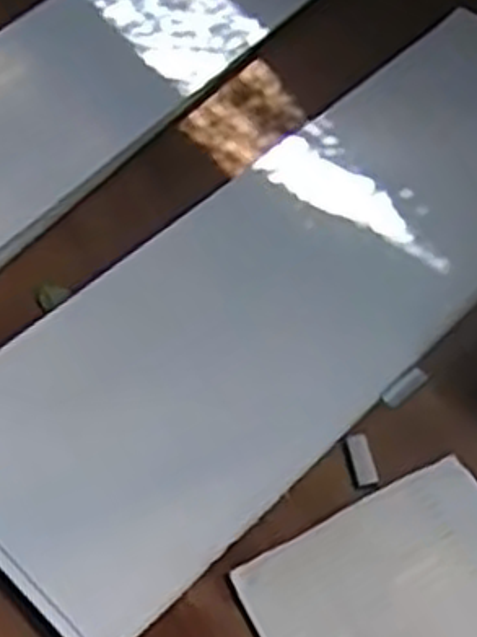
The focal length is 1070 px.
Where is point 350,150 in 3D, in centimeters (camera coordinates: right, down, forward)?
(9.0, -13.4, 84.8)

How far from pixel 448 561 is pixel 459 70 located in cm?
44.5

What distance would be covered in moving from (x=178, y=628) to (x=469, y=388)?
222 millimetres

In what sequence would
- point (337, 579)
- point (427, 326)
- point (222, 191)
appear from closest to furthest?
point (337, 579)
point (427, 326)
point (222, 191)

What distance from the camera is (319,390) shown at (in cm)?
70.6

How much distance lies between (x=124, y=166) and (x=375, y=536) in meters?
0.38

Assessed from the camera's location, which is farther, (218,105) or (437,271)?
(218,105)

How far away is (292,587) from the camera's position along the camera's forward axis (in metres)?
0.63

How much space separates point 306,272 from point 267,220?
0.206 ft

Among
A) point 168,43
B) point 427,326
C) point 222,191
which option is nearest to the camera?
point 427,326

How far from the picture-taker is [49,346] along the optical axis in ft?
2.44

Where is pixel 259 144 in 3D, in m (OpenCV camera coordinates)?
(0.018, -0.148, 0.902)

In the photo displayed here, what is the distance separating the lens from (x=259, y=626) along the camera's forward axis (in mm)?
622

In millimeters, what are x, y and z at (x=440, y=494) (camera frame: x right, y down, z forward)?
(121, 103, 653)

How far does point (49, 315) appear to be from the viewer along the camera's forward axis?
30.22 inches

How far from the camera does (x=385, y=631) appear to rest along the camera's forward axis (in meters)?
0.61

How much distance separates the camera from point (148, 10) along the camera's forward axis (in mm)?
984

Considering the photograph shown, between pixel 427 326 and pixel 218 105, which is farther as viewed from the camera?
pixel 218 105

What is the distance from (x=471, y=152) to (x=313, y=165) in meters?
0.12

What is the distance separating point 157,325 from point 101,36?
1.163ft

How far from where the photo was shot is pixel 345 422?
69.7 cm

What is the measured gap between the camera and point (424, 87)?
89.5 cm

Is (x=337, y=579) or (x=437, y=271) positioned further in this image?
(x=437, y=271)
